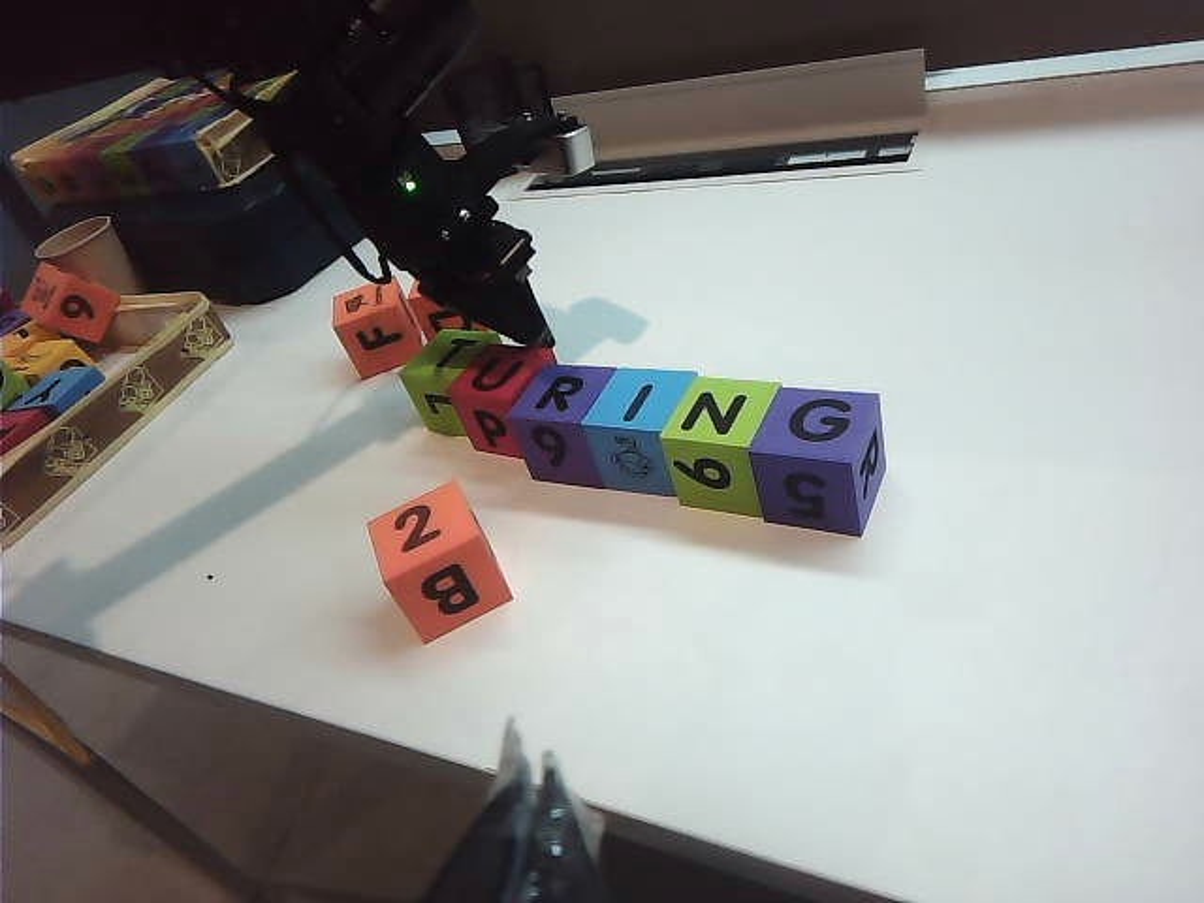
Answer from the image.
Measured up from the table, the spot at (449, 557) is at 48 millimetres.
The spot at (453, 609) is 15 millimetres above the table.
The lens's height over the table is 319 millimetres.
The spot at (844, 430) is 49 millimetres above the table.
